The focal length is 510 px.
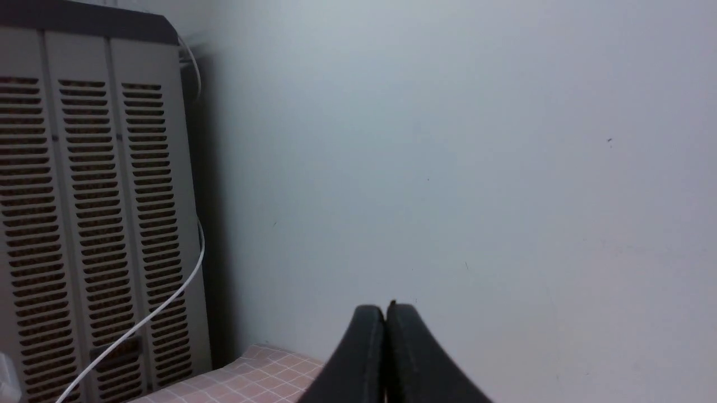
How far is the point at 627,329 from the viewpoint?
53.5cm

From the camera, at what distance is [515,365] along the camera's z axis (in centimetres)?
62.5

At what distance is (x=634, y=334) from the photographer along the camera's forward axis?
0.532 meters

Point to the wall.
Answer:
(476, 167)
